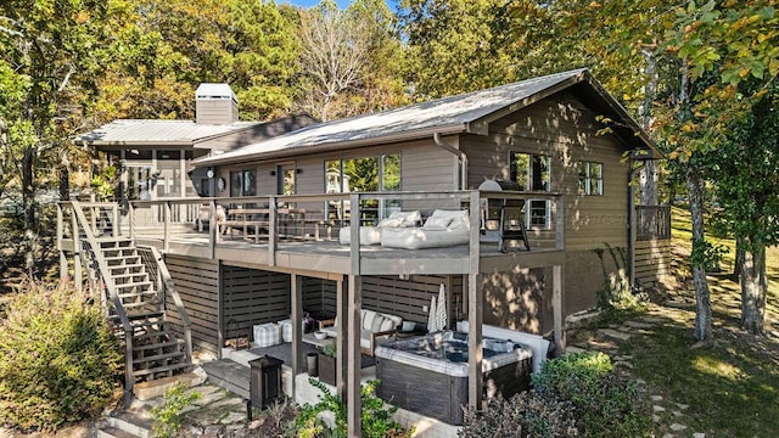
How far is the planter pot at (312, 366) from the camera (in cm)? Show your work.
Edge pixels: (312, 352), (312, 376)
True size: about 38.2 cm
Apparent size = 376 - 352 = 24 px
Focal length: about 510 px
Distance = focal length * true size / apparent size = 510 * 38.2 / 24 = 811.8 cm
